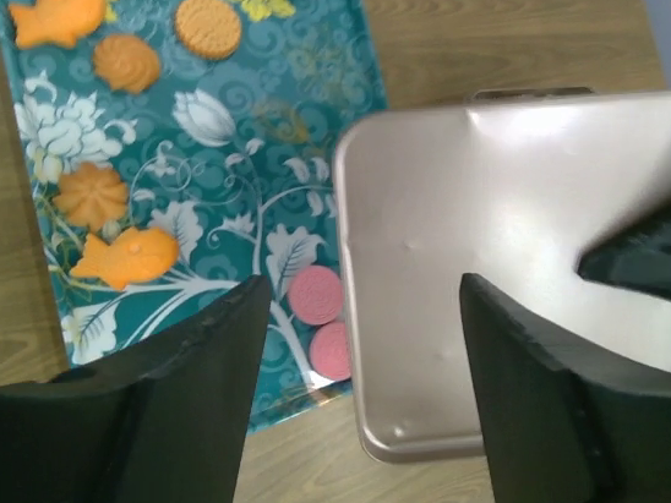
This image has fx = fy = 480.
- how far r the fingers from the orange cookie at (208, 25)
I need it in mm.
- Approximately 286 millimetres.
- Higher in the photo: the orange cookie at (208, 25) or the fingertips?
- The orange cookie at (208, 25).
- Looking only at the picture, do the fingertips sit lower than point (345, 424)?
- No.
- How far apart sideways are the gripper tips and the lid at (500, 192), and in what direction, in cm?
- 6.0 centimetres to the right.
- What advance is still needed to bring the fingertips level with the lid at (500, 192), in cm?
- Approximately 6.5 centimetres.
